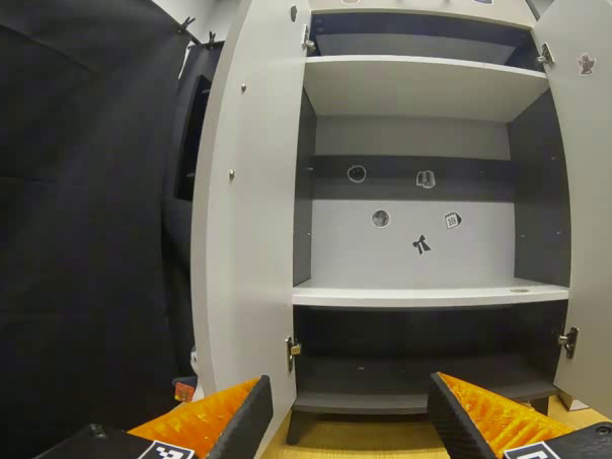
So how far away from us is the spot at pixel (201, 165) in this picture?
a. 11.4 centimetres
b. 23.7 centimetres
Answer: b. 23.7 centimetres
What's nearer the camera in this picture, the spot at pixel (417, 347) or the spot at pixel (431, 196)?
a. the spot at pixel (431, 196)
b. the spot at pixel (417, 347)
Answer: b. the spot at pixel (417, 347)
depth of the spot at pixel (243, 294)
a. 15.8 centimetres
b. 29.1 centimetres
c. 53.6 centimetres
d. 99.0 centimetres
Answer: b. 29.1 centimetres
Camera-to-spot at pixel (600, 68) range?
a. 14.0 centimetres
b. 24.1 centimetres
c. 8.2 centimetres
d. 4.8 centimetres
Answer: b. 24.1 centimetres
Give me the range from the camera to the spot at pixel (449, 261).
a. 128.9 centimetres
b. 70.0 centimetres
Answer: b. 70.0 centimetres
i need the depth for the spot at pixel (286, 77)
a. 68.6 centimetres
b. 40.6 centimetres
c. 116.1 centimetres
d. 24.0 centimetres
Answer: b. 40.6 centimetres
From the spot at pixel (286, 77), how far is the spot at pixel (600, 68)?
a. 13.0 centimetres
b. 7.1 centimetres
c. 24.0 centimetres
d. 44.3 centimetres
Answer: d. 44.3 centimetres
